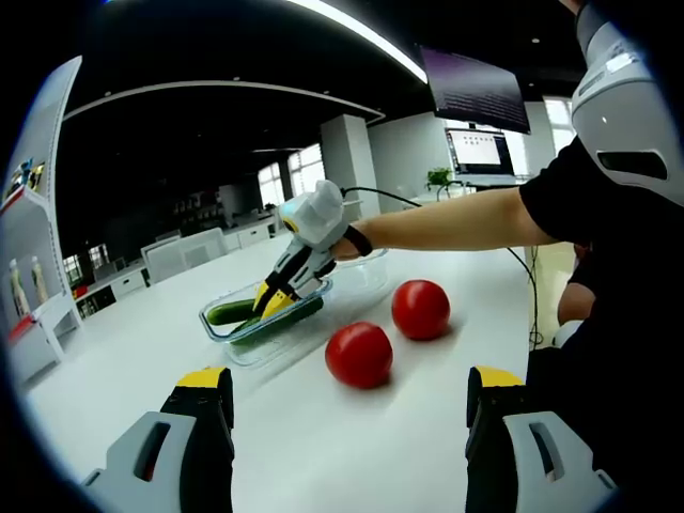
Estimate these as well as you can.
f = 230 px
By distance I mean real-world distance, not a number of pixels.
Please estimate how far the spot at pixel x=497, y=273 lies from the spot at pixel x=403, y=144. Round it.

Close to 191 in.

I'd like to know the distance between the spot at pixel x=455, y=220 and the spot at pixel x=186, y=227. Round it.

About 156 in apart.

From the camera's point of view, is the spot at pixel x=511, y=376 or the spot at pixel x=186, y=227 farther away?

My answer is the spot at pixel x=186, y=227.

Relative to the spot at pixel x=455, y=220, how far back does the spot at pixel x=403, y=144 sit? Round it.

It's 162 in deeper.

